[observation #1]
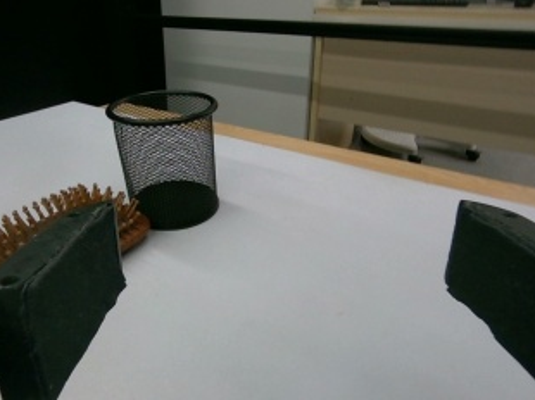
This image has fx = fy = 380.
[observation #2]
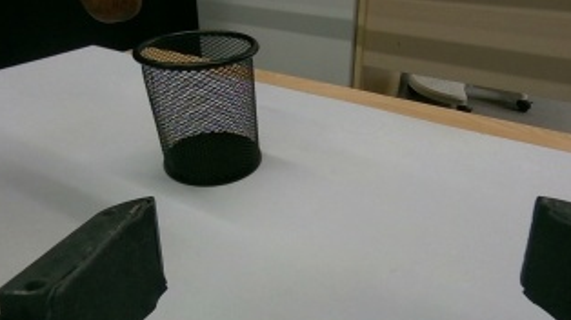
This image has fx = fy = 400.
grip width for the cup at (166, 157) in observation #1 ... 7.4 cm
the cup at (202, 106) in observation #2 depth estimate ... 27.7 cm
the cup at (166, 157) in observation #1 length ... 12.7 cm
